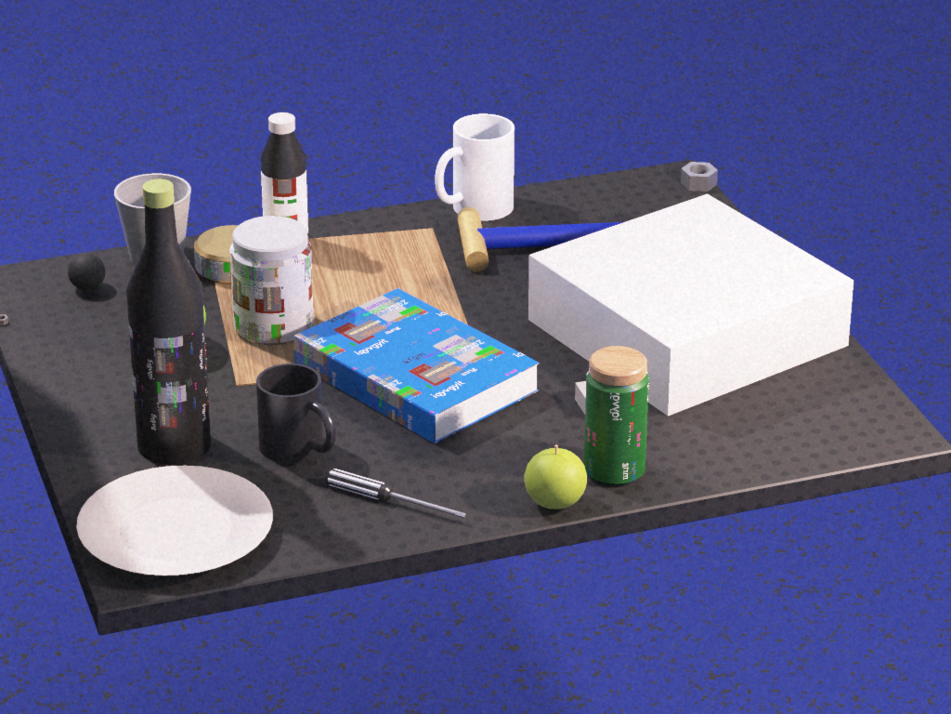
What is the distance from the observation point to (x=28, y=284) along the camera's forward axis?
3155 mm

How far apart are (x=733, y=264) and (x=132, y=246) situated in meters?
0.696

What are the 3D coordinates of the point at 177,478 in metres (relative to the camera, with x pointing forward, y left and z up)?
(2.785, 0.301, -0.122)

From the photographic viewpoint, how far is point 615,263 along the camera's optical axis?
9.929 feet

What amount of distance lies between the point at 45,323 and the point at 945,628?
4.547ft

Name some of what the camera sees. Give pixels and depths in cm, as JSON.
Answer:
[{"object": "jar", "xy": [271, 280], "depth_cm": 298.6}, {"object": "plate", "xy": [175, 520], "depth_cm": 273.5}]

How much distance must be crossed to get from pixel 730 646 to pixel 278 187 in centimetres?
99.9

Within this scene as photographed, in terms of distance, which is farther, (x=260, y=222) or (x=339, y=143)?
(x=339, y=143)

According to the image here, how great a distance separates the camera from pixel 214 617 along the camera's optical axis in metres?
3.796

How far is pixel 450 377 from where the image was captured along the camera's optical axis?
2908mm

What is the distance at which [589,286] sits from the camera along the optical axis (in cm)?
298.1

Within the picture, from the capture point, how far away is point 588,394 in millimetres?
2760

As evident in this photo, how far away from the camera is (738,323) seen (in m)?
2.915

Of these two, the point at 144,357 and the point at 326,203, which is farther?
the point at 326,203

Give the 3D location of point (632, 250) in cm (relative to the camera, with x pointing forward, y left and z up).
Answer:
(305.2, -17.4, 11.8)

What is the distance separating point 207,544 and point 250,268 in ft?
1.308

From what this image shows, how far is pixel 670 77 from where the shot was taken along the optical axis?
5.307 metres
